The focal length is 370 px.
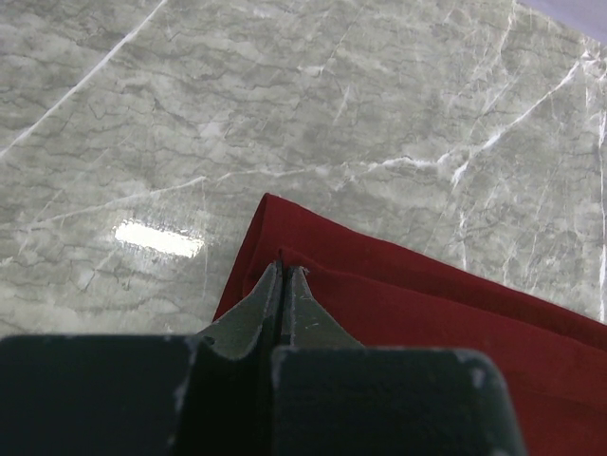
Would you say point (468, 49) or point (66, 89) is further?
point (468, 49)

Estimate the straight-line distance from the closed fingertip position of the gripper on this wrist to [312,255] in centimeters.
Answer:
7.5

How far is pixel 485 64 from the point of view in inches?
10.79

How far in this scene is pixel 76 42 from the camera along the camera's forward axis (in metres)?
0.205

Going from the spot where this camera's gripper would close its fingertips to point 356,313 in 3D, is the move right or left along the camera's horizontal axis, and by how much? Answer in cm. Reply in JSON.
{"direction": "right", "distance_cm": 3.9}

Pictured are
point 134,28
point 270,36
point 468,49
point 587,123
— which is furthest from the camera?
point 587,123

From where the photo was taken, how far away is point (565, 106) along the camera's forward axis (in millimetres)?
290

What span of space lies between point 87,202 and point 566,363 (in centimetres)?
31.6

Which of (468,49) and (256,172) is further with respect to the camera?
(468,49)

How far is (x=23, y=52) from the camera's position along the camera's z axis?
0.649 feet

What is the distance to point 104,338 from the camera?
0.112ft

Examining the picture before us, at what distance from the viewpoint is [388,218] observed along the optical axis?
243 mm

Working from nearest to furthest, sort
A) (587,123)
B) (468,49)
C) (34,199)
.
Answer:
(34,199)
(468,49)
(587,123)

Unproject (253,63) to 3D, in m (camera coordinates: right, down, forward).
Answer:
(-0.030, -0.104, 0.229)

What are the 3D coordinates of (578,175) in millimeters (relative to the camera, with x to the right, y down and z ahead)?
(216, -43, 287)

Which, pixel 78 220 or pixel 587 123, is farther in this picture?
pixel 587 123

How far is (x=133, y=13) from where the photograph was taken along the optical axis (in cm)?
21.4

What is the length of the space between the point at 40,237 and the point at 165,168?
73mm

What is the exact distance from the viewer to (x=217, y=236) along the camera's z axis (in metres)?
0.215

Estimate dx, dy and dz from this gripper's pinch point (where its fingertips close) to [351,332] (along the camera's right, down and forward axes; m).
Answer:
(0.036, 0.044, 0.075)

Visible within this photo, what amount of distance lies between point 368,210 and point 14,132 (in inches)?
8.01

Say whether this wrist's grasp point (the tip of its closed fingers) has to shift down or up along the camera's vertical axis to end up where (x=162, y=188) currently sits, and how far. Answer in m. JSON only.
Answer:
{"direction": "up", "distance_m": 0.041}

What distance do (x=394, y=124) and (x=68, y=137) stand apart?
197 mm

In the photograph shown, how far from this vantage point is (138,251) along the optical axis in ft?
0.668

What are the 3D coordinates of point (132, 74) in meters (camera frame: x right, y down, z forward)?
(-0.097, -0.089, 0.211)

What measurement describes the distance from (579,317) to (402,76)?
0.691ft

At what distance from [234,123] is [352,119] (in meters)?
0.076
